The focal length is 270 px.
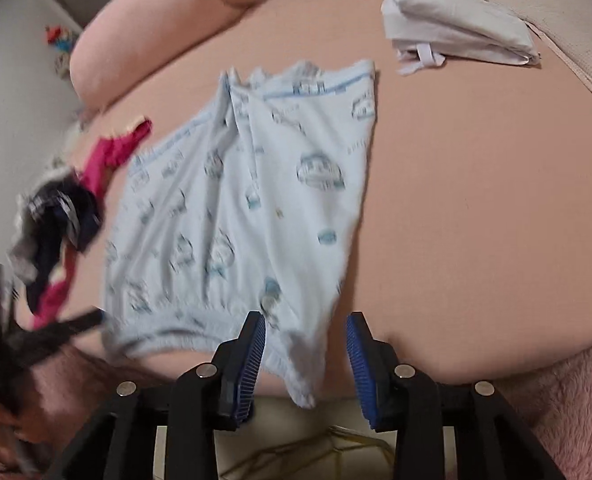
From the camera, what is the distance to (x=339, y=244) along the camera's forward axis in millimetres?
188

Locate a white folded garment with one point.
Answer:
[460, 27]

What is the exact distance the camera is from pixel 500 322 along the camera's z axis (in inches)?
5.45

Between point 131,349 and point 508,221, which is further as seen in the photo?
point 131,349

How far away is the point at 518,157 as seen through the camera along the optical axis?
0.579 ft

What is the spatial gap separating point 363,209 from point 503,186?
0.125 metres

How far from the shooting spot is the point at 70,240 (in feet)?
1.099

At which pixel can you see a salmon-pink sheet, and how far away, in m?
(504, 209), 0.167 m

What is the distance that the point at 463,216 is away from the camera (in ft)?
0.593

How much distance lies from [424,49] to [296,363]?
0.338 meters

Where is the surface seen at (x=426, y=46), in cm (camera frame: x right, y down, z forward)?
(14.5, -22.3, 22.6)

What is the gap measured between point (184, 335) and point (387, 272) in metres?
0.171

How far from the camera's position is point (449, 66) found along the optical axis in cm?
25.0

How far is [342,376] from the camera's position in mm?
167

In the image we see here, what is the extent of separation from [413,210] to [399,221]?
0.60 inches

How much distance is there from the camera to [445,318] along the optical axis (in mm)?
157

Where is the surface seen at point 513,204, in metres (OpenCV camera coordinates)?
(0.172, -0.031, 0.165)

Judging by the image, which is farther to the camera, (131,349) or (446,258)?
(131,349)
